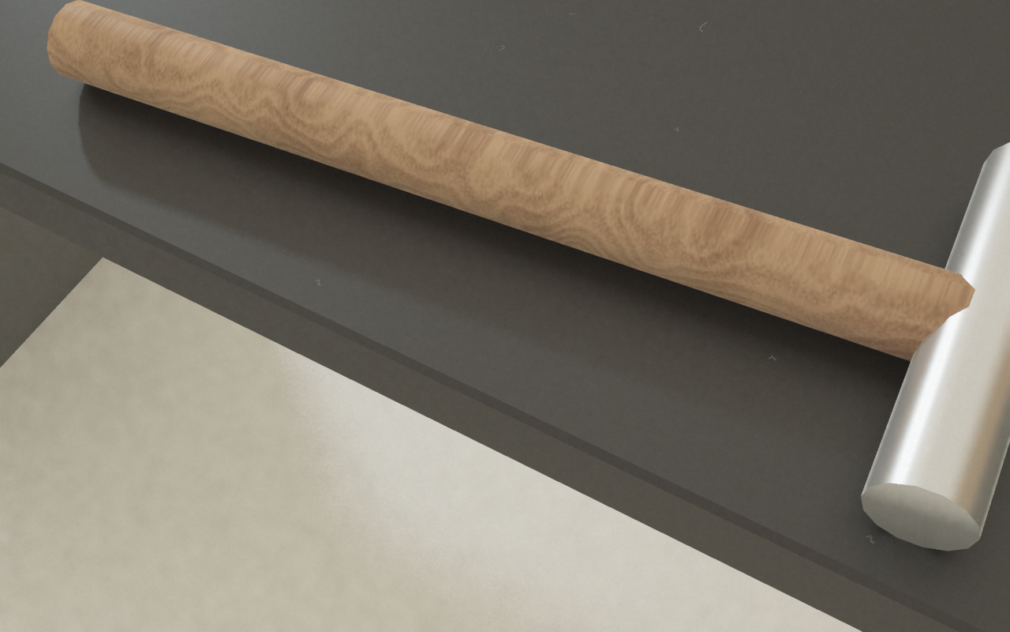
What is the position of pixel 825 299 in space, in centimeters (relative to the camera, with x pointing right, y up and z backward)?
(8.0, 0.4, -31.4)

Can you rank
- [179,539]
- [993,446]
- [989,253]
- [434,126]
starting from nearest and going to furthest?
[993,446] → [989,253] → [434,126] → [179,539]

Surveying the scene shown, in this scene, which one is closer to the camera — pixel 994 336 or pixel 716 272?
pixel 994 336

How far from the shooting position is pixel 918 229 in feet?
1.15

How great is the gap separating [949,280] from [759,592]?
92.2 cm

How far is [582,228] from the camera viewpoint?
336mm

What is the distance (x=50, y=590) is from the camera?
1.24 metres

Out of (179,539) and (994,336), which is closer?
(994,336)

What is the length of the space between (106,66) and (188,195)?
4.8 centimetres

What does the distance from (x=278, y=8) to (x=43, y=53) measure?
0.08m

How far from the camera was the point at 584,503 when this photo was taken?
1.25m

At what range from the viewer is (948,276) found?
0.31 metres

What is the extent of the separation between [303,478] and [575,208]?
3.276 feet

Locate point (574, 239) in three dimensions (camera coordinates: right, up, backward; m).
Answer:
(0.019, 0.021, -0.340)

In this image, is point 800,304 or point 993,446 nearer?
point 993,446

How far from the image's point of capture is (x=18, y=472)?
4.328 ft

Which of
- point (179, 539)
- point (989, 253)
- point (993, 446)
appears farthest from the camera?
point (179, 539)

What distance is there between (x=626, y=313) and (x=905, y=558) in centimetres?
9.5

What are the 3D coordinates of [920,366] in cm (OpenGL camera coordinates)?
(9.9, -1.2, -30.1)

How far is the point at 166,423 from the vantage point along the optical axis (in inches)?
52.71

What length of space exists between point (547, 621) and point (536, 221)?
2.938 feet

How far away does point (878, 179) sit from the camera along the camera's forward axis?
36.0 cm

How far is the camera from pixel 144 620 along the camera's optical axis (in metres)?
1.21
